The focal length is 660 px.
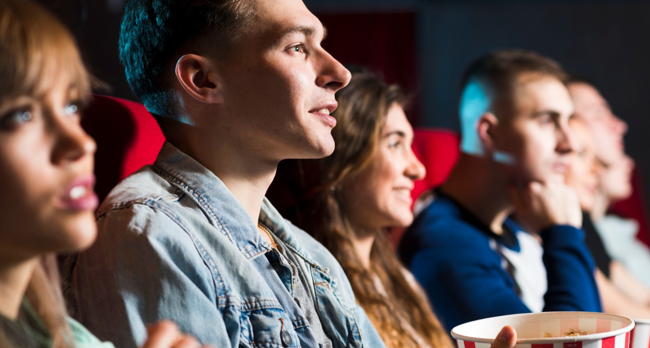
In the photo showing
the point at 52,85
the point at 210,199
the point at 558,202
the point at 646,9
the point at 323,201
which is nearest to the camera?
the point at 52,85

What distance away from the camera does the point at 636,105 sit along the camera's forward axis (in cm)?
363

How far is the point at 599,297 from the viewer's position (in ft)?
4.55

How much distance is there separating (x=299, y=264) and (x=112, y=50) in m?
0.54

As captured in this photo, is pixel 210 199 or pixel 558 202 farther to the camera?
pixel 558 202

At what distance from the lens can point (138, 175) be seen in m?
0.78

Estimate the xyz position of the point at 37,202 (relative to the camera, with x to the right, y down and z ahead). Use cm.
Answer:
(-20, 2, 45)

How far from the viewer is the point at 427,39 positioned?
3783mm

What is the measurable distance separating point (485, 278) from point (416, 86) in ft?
8.13

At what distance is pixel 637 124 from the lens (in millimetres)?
3621

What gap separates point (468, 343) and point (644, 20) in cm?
346

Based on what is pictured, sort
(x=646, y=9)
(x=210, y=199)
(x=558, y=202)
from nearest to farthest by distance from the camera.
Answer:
(x=210, y=199) → (x=558, y=202) → (x=646, y=9)

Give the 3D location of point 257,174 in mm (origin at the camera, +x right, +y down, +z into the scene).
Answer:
(-88, 0, 857)

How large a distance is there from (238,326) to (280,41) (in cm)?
36

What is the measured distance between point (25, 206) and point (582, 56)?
3689 millimetres

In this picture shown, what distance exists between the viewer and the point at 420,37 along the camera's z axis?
379 cm

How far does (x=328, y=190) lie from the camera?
4.04ft

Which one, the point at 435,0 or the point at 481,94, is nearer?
the point at 481,94

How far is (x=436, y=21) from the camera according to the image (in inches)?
148

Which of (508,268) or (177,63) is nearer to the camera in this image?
(177,63)

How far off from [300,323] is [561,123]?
39.7 inches

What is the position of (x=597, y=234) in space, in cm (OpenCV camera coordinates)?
(94, 21, 226)

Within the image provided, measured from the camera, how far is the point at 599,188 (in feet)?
8.33
